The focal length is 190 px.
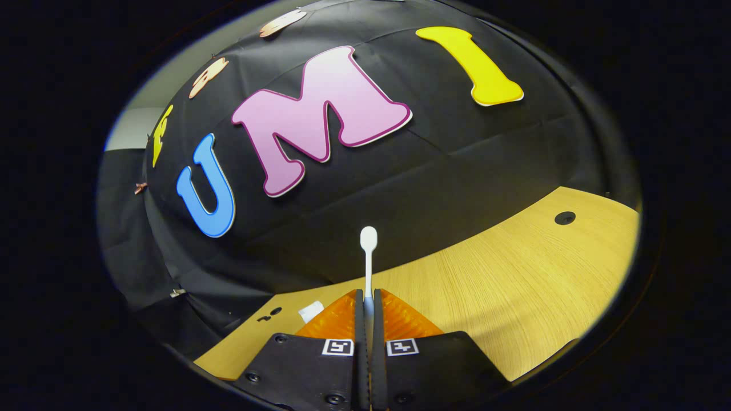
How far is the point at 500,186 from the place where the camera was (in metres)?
0.309

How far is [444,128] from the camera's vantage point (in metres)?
0.285

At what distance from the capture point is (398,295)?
32.3 cm

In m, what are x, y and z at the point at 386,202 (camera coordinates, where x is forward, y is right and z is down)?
(0.359, 0.041, -0.018)

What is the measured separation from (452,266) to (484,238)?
10.3cm

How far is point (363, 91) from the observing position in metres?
0.278

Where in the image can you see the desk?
(514, 285)

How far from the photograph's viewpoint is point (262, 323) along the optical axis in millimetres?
416

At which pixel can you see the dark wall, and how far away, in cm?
[457,171], 31.4 cm

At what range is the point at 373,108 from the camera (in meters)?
0.288

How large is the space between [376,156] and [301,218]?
8.82 inches

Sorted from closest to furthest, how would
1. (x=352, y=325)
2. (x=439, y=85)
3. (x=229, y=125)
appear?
(x=352, y=325), (x=439, y=85), (x=229, y=125)

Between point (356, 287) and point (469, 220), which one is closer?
point (469, 220)

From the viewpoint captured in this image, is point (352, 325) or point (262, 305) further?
point (262, 305)

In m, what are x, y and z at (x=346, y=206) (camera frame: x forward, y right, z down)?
(0.373, -0.040, -0.010)

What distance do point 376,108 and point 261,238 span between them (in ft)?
1.482

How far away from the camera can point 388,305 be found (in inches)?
4.39

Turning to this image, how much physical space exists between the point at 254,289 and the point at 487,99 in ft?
3.234

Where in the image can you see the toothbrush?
(368, 257)

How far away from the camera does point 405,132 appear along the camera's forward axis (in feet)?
0.981
